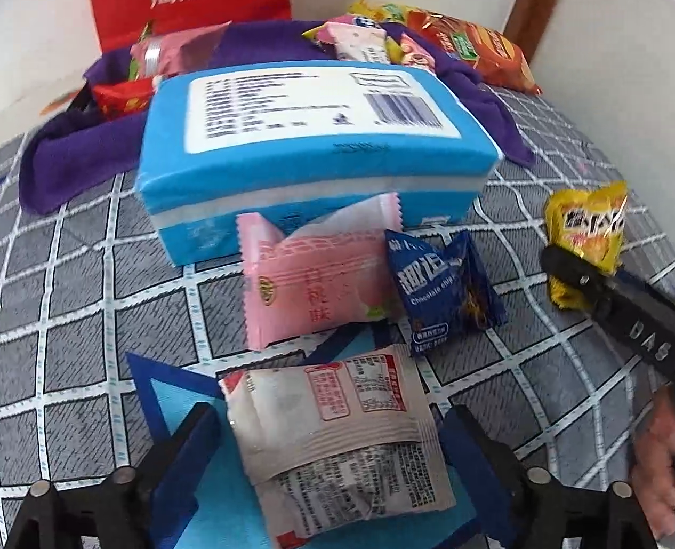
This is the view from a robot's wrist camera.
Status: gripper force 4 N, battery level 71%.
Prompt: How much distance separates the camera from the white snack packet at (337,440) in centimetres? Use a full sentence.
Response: The estimated depth of the white snack packet at (337,440) from the camera is 9.0 cm.

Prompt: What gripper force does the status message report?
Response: 4 N

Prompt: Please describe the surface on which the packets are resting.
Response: The packets are resting on a grey surface with a white grid pattern.

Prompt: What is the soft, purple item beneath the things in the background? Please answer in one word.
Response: Cloth

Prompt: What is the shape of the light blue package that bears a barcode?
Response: The package has the shape of a rectangular block.

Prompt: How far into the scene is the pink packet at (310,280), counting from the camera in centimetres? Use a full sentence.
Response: The image puts the pink packet at (310,280) at a depth of 12.0 cm.

